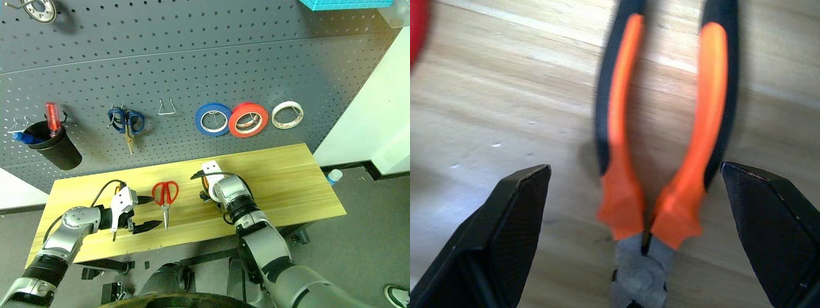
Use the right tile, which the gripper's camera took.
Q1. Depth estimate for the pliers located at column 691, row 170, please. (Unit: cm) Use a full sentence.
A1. The z-distance from the camera to the pliers located at column 691, row 170 is 9.5 centimeters.

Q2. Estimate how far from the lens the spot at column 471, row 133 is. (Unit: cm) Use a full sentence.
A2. The estimated depth of the spot at column 471, row 133 from the camera is 11.7 centimeters.

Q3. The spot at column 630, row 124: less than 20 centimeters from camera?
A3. yes

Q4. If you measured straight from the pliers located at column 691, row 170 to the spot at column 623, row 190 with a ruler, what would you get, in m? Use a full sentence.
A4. The direct distance between the pliers located at column 691, row 170 and the spot at column 623, row 190 works out to 0.027 meters.

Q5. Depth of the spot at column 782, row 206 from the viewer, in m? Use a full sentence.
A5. The camera sees the spot at column 782, row 206 at a depth of 0.067 meters.

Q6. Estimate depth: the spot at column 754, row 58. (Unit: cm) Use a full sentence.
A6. The range from the camera to the spot at column 754, row 58 is 10.5 centimeters.

